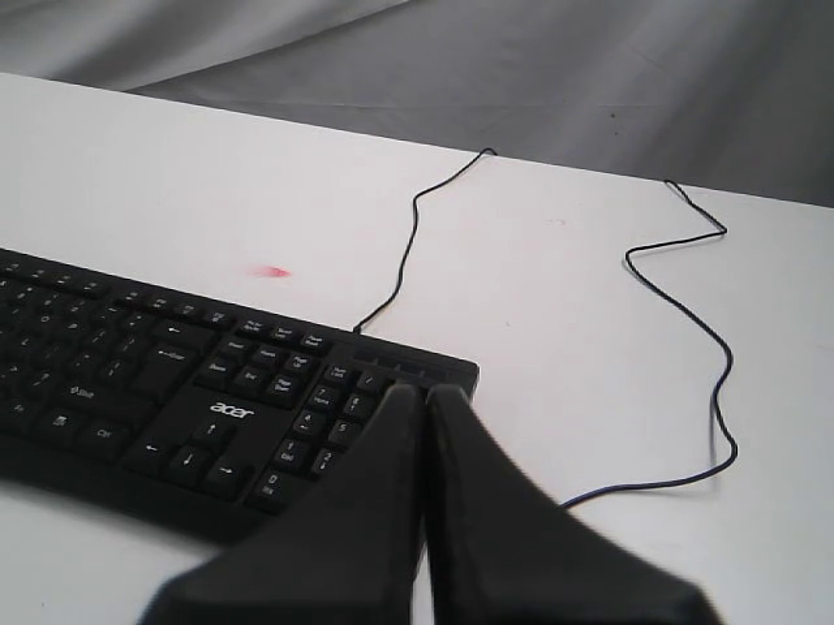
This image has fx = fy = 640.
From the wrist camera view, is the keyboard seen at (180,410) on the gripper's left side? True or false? true
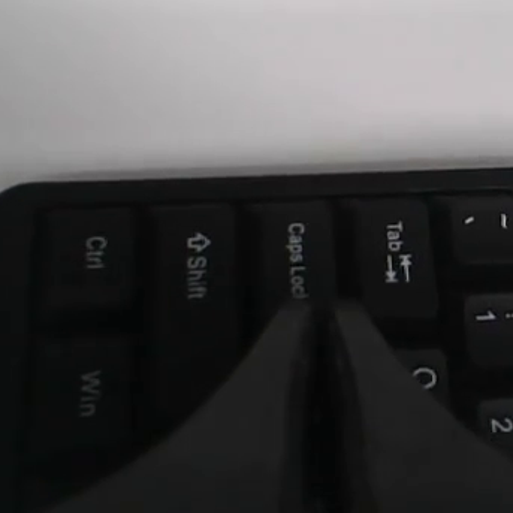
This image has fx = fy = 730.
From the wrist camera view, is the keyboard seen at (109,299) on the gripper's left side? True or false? true
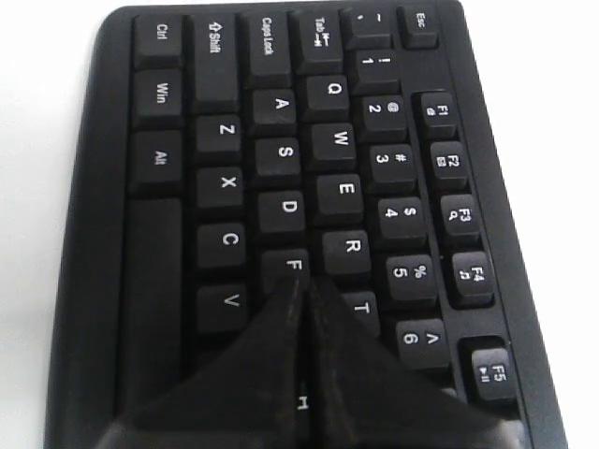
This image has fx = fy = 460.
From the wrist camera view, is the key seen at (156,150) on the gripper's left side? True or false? true
